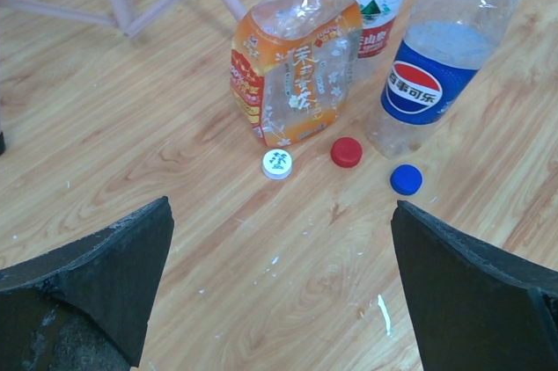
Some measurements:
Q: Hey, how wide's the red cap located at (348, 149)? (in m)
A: ~0.032 meters
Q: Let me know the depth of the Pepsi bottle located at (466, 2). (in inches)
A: ~9.8 inches
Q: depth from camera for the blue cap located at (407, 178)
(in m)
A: ~0.380 meters
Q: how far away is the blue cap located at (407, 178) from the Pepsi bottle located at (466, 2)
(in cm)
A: ~17.9 centimeters
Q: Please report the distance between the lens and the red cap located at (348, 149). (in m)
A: ~0.394 meters
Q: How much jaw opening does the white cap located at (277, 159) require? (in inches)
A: ~1.1 inches
